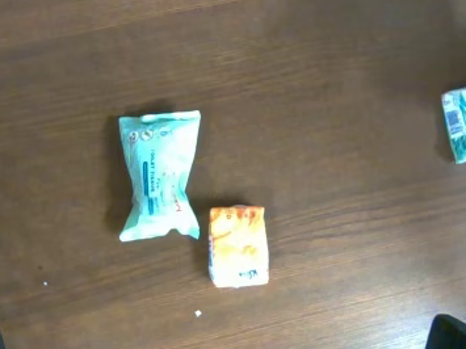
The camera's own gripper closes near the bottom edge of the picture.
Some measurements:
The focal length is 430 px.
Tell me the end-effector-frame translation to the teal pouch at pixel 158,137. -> left: 5.7 centimetres, down: 5.6 centimetres, forward: 30.4 centimetres
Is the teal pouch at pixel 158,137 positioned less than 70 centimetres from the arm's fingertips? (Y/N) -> Y
